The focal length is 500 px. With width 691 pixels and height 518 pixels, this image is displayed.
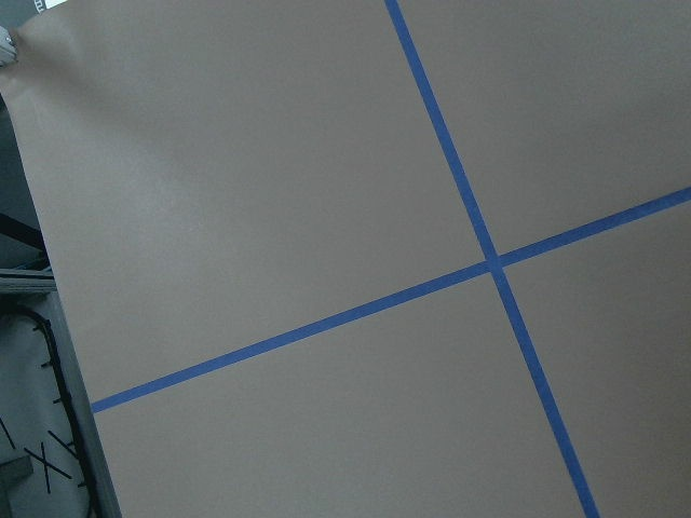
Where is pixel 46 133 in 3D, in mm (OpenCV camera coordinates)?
(-303, -131, 507)

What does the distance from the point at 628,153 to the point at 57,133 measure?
0.528 metres

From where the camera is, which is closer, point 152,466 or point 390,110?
point 390,110

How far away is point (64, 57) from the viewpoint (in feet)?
1.666

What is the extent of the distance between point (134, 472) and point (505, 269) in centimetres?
38.5

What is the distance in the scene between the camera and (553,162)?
408 millimetres

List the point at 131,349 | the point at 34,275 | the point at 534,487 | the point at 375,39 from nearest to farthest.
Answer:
the point at 534,487 < the point at 375,39 < the point at 131,349 < the point at 34,275

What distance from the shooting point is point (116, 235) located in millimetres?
485

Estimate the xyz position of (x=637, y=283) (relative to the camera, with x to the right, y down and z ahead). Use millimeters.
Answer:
(228, 17, 392)

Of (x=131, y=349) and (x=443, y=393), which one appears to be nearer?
(x=443, y=393)

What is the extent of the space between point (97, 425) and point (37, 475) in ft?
3.588

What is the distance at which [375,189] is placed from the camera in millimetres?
437

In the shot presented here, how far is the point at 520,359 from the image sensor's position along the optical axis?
1.333 feet

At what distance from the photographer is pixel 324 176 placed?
44.7cm

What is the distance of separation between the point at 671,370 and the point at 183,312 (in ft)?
1.349

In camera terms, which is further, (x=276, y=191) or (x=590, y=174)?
(x=276, y=191)

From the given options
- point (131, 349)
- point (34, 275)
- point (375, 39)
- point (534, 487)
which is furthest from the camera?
point (34, 275)

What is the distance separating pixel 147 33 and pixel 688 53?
477 millimetres

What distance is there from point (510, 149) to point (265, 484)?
14.09 inches

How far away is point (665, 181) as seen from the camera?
0.391 meters

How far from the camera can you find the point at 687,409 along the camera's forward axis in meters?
0.380

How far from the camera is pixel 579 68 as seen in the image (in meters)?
0.408

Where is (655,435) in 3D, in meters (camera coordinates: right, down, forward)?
(0.238, 0.133, 0.384)
